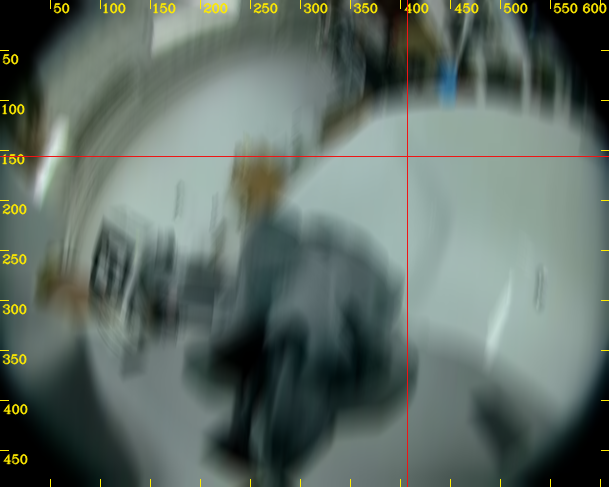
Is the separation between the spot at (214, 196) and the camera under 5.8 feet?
Nope.

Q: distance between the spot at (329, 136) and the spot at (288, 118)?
3.0 feet.

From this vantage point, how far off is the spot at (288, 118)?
7.5 feet.

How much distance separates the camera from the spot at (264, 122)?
7.0 feet.

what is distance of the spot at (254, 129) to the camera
6.9 feet.

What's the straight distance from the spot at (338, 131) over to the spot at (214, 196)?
8.4 feet.

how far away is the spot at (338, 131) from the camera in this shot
7.4 feet.

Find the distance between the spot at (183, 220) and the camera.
6.8 feet.

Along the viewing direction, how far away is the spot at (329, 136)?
7.7 feet.

